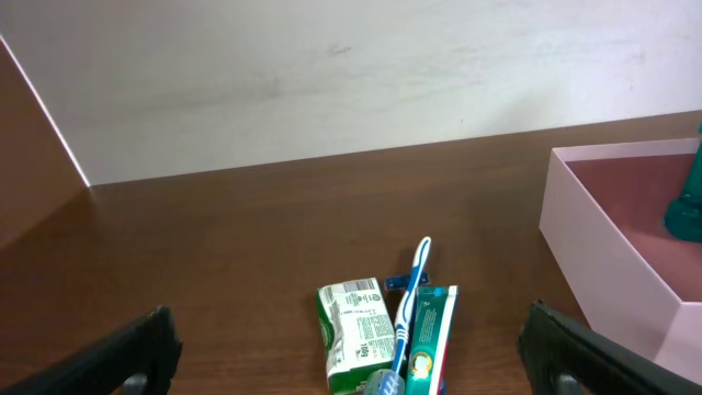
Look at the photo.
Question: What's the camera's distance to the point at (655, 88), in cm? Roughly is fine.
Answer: 56

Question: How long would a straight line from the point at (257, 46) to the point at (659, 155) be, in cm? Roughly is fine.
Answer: 52

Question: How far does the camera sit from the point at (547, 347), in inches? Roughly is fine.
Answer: 3

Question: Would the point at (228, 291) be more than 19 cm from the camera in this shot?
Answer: yes

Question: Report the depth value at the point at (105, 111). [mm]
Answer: 598

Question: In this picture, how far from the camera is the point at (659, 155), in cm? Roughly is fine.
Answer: 32

